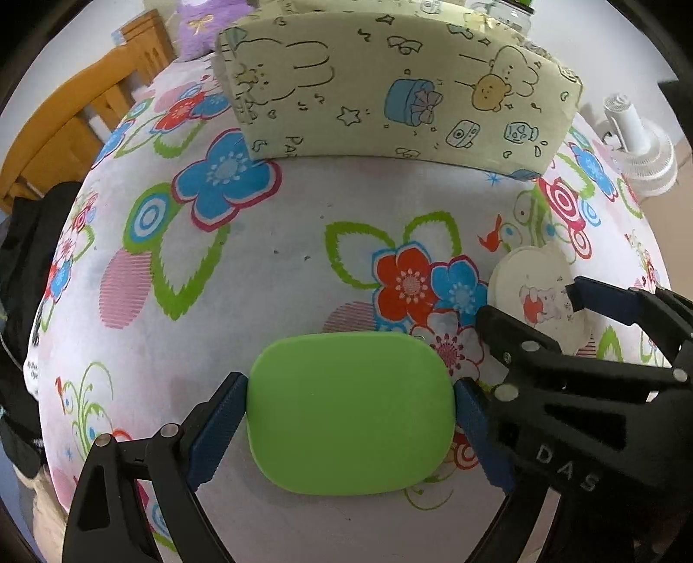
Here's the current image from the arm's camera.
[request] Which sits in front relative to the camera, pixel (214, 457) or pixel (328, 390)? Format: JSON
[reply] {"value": "pixel (214, 457)"}
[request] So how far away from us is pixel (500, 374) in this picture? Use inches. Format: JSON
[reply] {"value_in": 4.7}
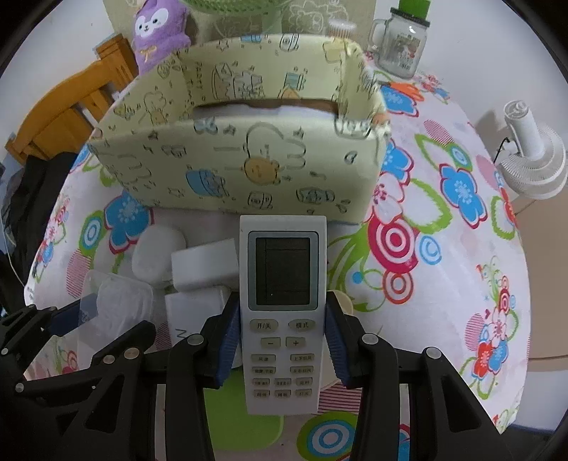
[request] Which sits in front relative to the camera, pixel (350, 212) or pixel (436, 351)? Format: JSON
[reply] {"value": "pixel (436, 351)"}
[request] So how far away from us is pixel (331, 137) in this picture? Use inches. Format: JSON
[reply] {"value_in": 3.4}
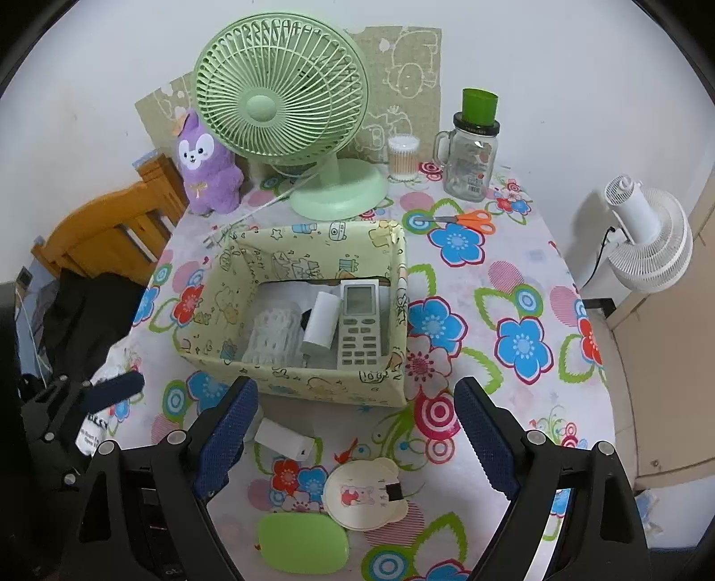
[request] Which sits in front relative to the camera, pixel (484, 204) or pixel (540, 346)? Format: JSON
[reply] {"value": "pixel (540, 346)"}
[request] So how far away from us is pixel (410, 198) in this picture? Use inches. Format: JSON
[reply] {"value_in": 16.9}
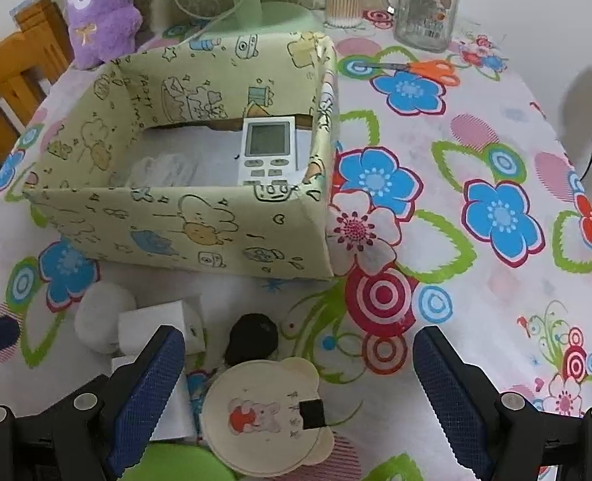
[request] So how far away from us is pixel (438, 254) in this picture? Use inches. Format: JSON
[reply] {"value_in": 9.4}
